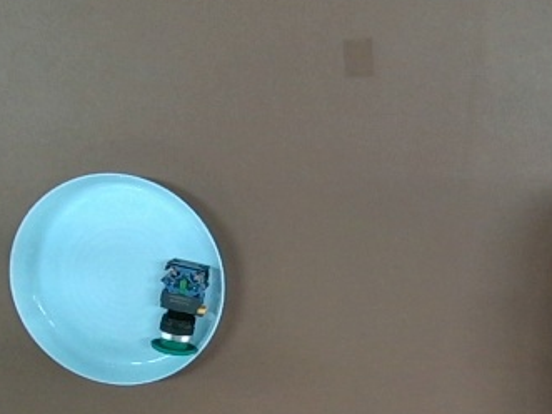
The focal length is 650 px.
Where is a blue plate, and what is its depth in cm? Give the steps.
Location: (97, 241)
Endpoints: (45, 350), (188, 208)
Span in pixels = sqrt((188 - 45)^2 + (350 - 208)^2) = 202 px
Physical span: about 18.2 cm
Distance = focal length * physical span / span in pixels = 650 * 18.2 / 202 = 58.6 cm
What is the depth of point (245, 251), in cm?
56.1
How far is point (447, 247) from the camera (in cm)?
55.7
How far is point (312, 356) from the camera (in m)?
0.583
